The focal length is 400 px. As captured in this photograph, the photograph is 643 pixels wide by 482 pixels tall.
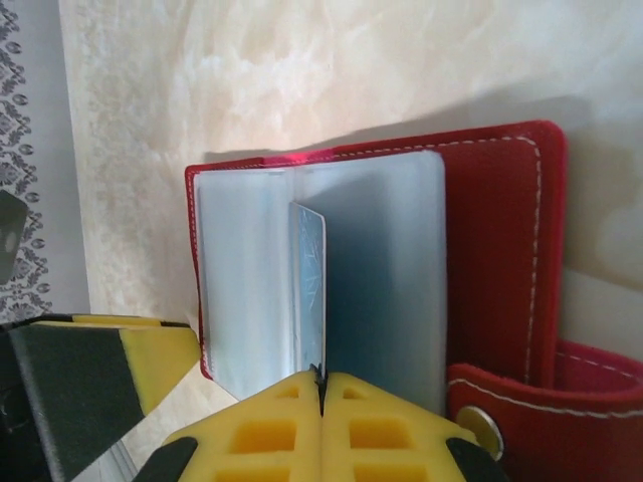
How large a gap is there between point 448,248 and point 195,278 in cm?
16.1

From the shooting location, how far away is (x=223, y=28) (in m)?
0.163

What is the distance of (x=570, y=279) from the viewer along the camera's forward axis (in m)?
0.074

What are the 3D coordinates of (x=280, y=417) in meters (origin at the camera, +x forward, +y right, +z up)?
(0.070, -0.007, -0.031)

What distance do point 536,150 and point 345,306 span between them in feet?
0.187

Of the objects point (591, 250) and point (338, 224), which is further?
point (338, 224)

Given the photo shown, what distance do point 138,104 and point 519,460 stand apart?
0.917 feet

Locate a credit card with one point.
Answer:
[307, 281]

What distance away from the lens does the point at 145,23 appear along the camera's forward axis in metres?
0.233

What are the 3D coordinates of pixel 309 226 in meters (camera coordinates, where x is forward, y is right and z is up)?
(0.107, -0.003, 0.005)

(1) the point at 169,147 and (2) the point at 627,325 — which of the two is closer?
(2) the point at 627,325

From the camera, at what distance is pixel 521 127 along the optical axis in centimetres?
7.5

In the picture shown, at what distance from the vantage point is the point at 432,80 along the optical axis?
92 mm

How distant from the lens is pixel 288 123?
5.35 inches

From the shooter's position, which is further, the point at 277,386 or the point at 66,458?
the point at 66,458

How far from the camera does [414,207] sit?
0.276ft

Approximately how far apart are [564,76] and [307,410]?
7.6cm

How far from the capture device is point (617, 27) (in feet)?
0.212
